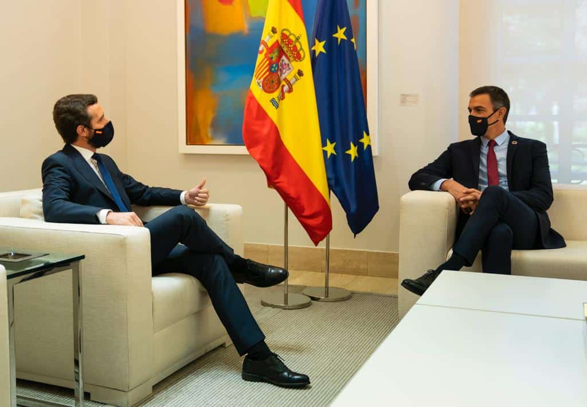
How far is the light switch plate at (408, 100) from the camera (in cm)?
444.9
